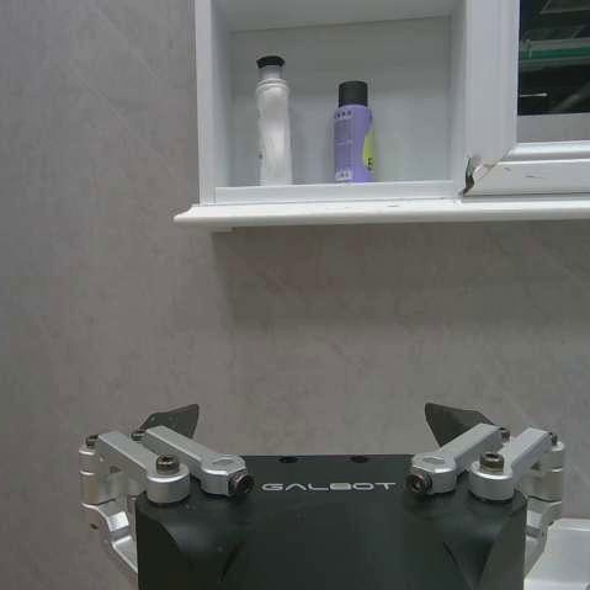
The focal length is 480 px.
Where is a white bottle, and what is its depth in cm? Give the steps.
Location: (275, 121)
Edge pixels: (257, 121), (289, 119)
Apparent size = √((289 - 257)² + (121 - 119)²) = 32 px
True size ≈ 3.6 cm
Depth = focal length · true size / apparent size = 480 · 3.6 / 32 = 54.0 cm
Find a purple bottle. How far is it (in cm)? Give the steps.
Location: (352, 131)
Edge pixels: (332, 132), (369, 131)
Apparent size = √((369 - 332)² + (132 - 131)²) = 37 px
True size ≈ 4.2 cm
Depth = focal length · true size / apparent size = 480 · 4.2 / 37 = 54.5 cm
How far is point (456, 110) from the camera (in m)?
0.535
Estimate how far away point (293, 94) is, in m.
0.603
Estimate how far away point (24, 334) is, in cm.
69.0
